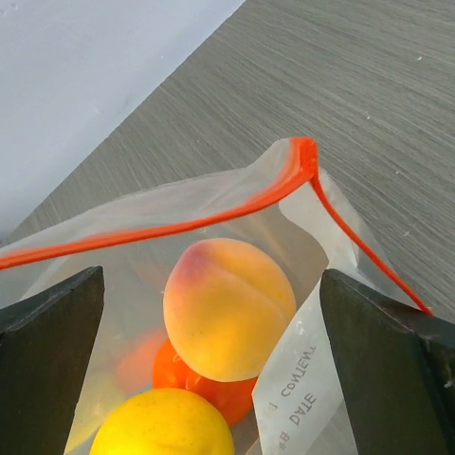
**Question:** Robot, how far are your fingertips from the white label at (298, 397) in inches?
**Answer:** 2.4 inches

**Question:** How much left-right adjustment before the fingers are lined up with the yellow fruit at (160, 421) in inches?
**Answer:** 1.1 inches to the left

